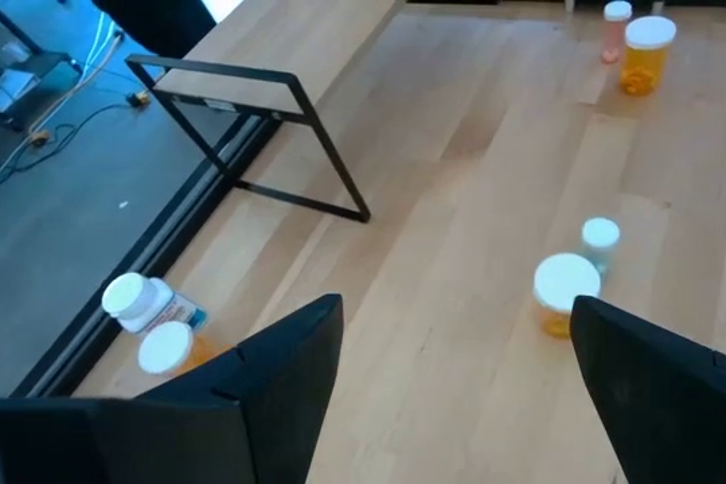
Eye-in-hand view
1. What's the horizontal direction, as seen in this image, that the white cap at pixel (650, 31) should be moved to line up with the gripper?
left
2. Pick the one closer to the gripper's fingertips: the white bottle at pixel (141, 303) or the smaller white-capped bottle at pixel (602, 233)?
smaller white-capped bottle
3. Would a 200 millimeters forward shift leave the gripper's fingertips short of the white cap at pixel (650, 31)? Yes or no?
Yes
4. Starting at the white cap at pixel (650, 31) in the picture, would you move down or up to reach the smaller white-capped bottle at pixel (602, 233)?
down
